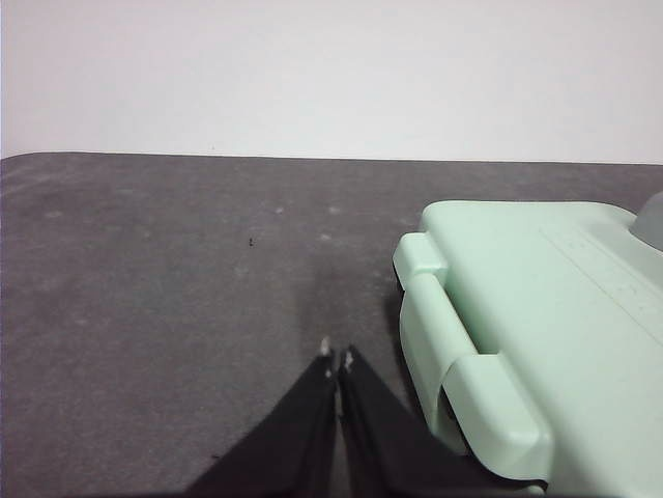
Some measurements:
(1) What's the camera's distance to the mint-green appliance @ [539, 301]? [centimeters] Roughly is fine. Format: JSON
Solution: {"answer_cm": 24}
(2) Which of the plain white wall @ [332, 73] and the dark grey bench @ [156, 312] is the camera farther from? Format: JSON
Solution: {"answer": "plain white wall"}
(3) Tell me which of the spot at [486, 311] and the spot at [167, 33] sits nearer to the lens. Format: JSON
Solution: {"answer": "spot at [486, 311]"}
